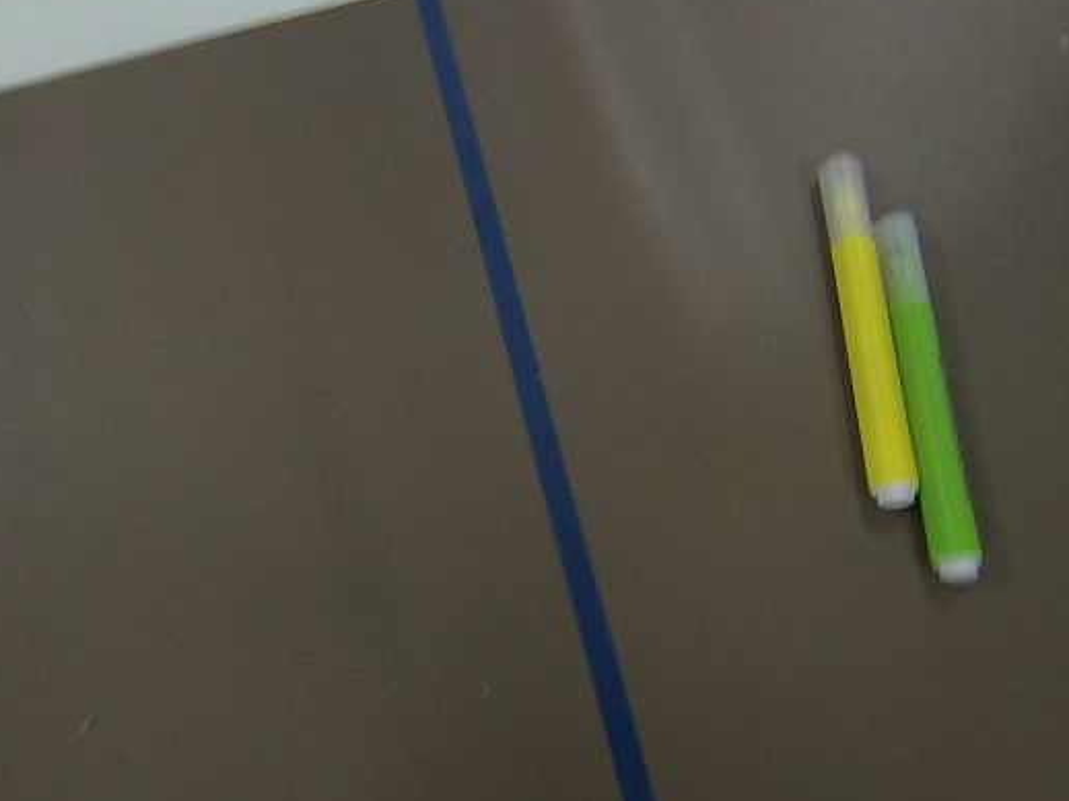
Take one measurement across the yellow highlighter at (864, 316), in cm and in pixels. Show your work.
Real size: about 13.6 cm
Opposite edges: (838, 155), (896, 507)
Size in pixels = sqrt((896 - 838)^2 + (507 - 155)^2) = 357 px
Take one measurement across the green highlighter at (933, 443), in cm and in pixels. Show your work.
Real size: about 13.7 cm
Opposite edges: (888, 214), (962, 584)
Size in pixels = sqrt((962 - 888)^2 + (584 - 214)^2) = 377 px
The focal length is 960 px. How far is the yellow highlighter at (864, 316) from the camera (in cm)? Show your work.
Distance = focal length * real size / size in pixels = 960 * 13.6 / 357 = 36.6 cm
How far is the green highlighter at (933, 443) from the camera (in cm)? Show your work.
Distance = focal length * real size / size in pixels = 960 * 13.7 / 377 = 34.9 cm
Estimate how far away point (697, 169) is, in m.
0.38
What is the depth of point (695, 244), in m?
0.37
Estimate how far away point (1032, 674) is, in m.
0.32
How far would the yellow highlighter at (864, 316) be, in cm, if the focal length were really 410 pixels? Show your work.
Distance = focal length * real size / size in pixels = 410 * 13.6 / 357 = 15.6 cm
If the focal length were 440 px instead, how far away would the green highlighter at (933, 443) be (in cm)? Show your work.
Distance = focal length * real size / size in pixels = 440 * 13.7 / 377 = 16.0 cm
